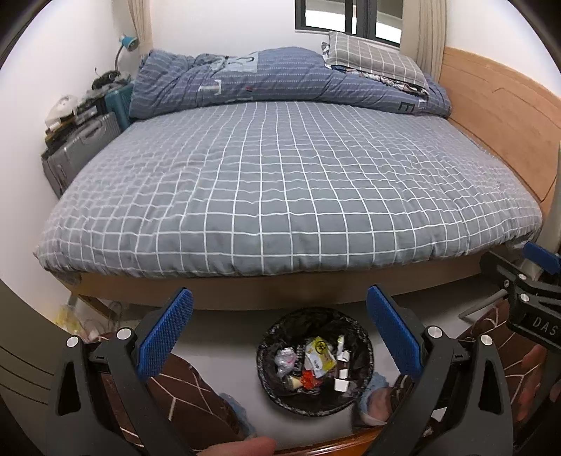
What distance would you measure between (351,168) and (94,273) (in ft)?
2.355

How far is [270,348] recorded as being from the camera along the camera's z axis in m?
0.497

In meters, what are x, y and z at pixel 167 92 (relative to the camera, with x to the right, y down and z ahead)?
(-0.578, -0.725, 0.849)

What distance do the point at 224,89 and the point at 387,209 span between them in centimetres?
99.3

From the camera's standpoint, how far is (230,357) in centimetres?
65.5

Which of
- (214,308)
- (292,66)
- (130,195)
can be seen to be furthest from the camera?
(292,66)

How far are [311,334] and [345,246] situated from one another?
362mm

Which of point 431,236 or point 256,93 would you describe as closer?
point 431,236

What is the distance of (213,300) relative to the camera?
481 millimetres

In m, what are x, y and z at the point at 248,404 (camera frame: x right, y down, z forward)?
(-0.097, 0.577, 0.535)

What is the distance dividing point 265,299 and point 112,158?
0.741 metres

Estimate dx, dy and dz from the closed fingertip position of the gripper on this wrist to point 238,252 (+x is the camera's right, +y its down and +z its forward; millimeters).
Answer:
(-65, 2, 219)

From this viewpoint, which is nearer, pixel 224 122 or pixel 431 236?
pixel 431 236

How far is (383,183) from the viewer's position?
444mm

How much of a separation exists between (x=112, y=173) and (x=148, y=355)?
682 millimetres

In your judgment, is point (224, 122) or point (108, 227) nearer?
point (108, 227)

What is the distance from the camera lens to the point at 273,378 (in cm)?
46.8

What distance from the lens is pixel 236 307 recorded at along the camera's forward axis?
0.512 m

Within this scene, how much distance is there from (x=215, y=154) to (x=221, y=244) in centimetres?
30.6

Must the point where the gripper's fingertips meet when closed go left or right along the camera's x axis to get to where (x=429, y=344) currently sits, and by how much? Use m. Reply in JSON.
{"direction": "right", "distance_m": 0.060}

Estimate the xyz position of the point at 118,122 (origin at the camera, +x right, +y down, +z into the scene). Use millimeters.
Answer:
(-889, -603, 841)

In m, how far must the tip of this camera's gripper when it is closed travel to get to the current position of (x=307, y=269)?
0.242

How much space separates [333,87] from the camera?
91.1 cm

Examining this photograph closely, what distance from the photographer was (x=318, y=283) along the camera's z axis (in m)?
0.442

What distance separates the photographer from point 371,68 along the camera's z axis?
891 mm

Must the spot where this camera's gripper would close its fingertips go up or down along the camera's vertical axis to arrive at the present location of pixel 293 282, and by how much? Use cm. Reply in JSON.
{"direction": "down", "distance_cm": 7.1}

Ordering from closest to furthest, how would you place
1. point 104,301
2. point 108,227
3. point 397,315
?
point 397,315 < point 108,227 < point 104,301
